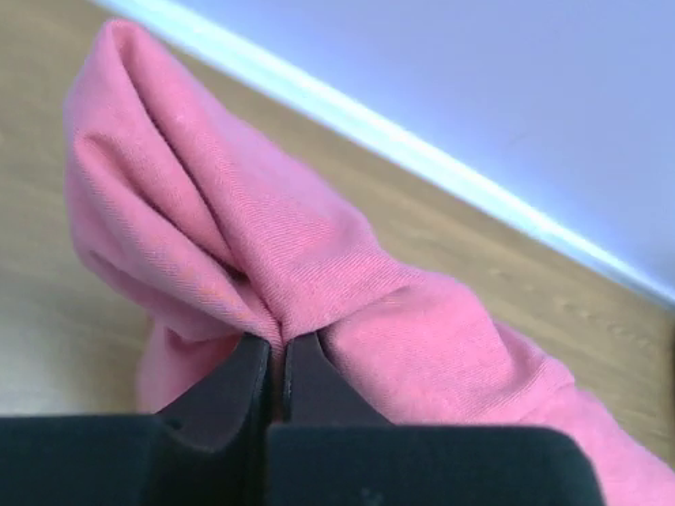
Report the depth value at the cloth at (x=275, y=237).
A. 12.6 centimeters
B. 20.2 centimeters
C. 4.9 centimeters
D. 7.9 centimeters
A
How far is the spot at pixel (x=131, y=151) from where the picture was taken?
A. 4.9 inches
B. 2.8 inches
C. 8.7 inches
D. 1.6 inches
A
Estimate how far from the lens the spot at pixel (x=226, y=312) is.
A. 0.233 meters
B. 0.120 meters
B
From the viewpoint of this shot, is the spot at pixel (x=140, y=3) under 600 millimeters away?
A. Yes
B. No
A
